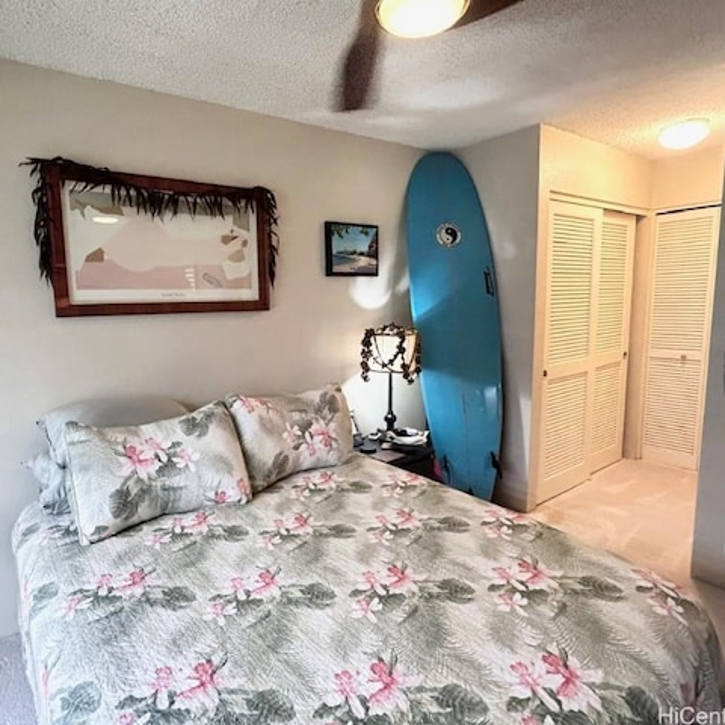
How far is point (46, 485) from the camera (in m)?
1.81
